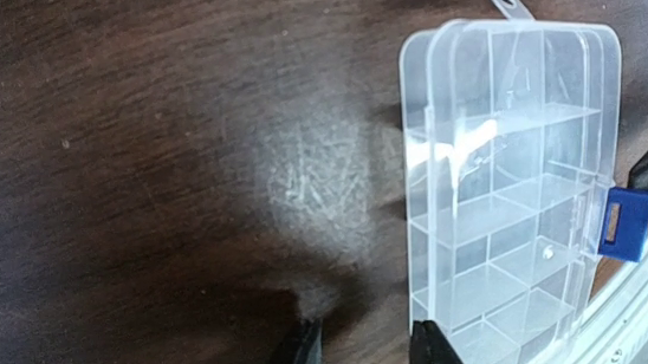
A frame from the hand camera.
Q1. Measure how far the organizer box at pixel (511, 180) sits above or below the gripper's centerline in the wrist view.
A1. Up by 3 centimeters

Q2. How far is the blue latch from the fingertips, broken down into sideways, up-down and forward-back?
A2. Right by 8 centimeters, up by 1 centimeter, forward by 2 centimeters

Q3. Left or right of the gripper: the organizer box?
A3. Right

